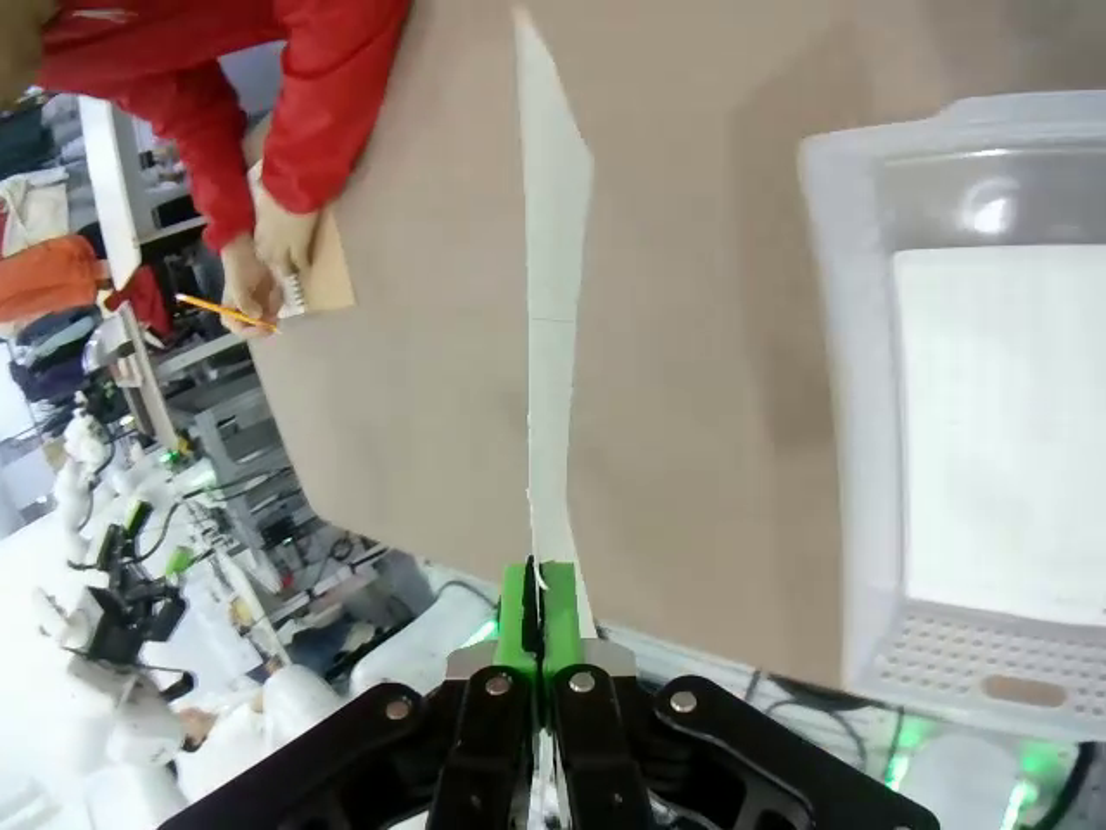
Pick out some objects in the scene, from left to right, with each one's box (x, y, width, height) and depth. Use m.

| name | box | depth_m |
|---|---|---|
| orange cloth | [0, 233, 104, 90] | 2.111 |
| spiral notebook | [244, 119, 112, 199] | 0.680 |
| white plastic tray | [800, 92, 306, 648] | 0.214 |
| white paper sheet | [893, 246, 213, 378] | 0.249 |

